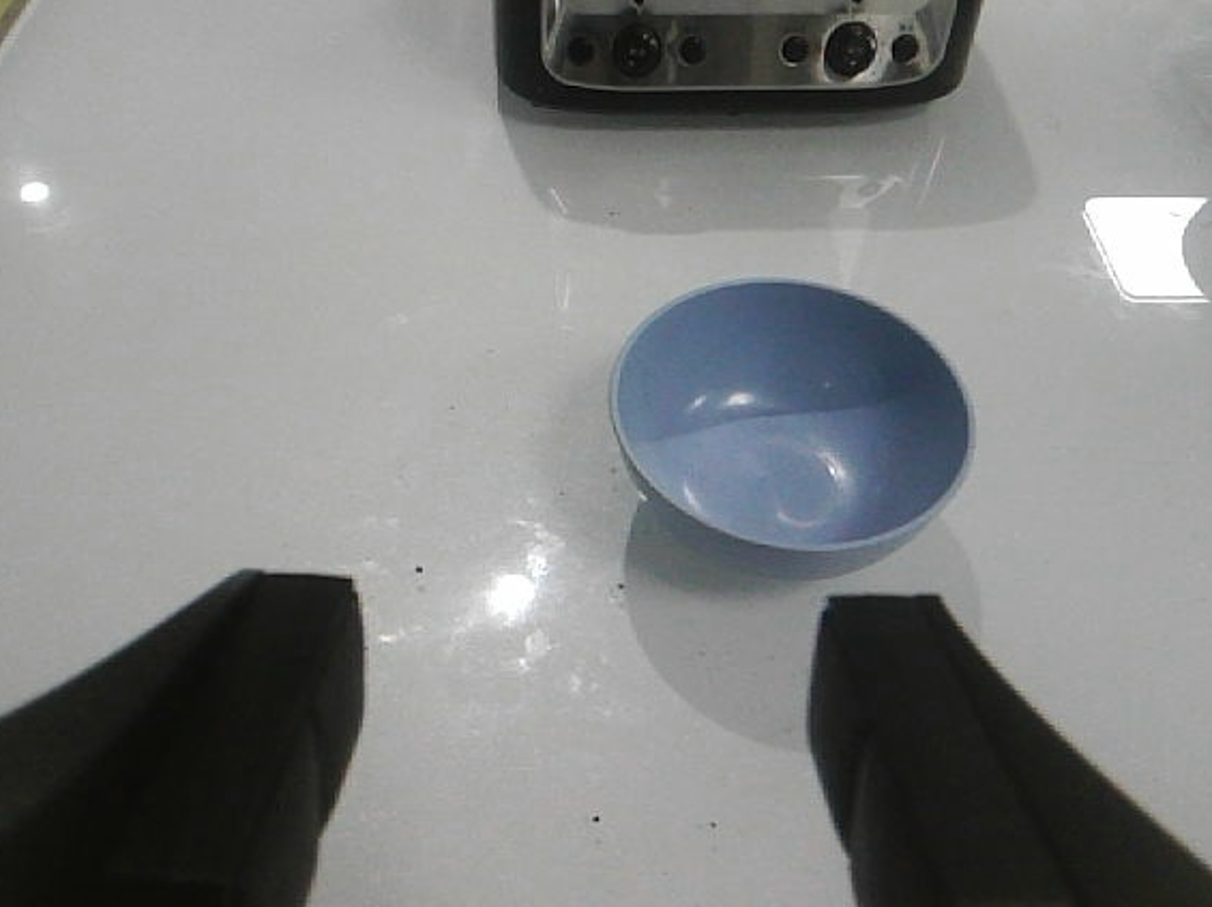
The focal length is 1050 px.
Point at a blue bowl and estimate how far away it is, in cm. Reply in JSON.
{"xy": [792, 417], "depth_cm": 45.2}
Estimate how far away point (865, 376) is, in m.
0.437
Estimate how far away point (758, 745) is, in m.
0.361
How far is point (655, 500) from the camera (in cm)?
38.1
